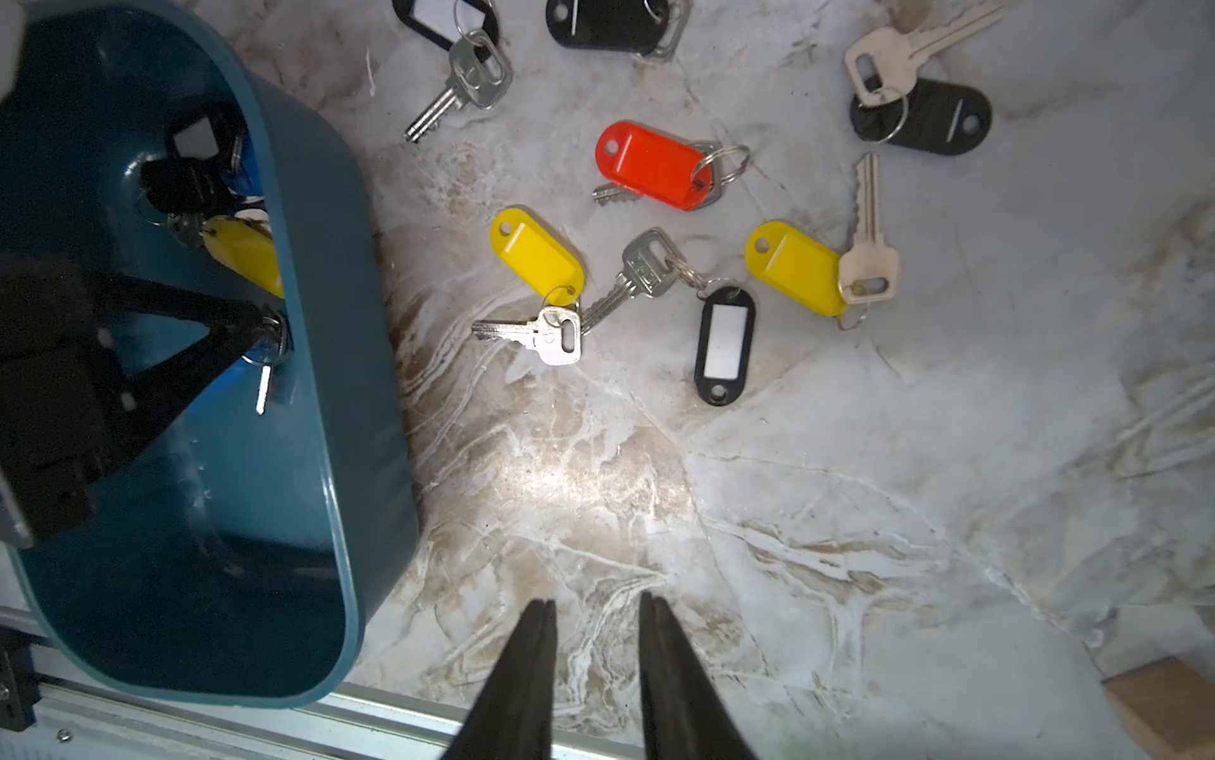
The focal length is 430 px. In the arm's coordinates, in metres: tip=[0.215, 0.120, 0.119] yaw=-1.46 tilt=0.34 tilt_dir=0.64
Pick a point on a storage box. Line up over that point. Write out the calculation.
Storage box: at (367, 367)
Where the gripper would land: (642, 452)
Offset right in the image ≈ -0.112 m
Offset up in the image ≈ 0.040 m
Image right, in the arm's axes = (cos(yaw), sin(yaw)) = (cos(-1.46), sin(-1.46)) = (0.111, -0.994)
Image up, in the arm's axes = (-sin(yaw), cos(yaw)) = (0.994, 0.111)
Move = offset right · image right + offset up · image up = -0.112 · (0.111, -0.994) + 0.040 · (0.994, 0.111) = (0.027, 0.116) m
New position = tip + move = (0.215, 0.120) + (0.027, 0.116) = (0.242, 0.236) m
Distance to move = √(0.027² + 0.116²) = 0.119 m
Lined up to begin with (within 0.02 m)? 0.119 ≥ 0.02, so no
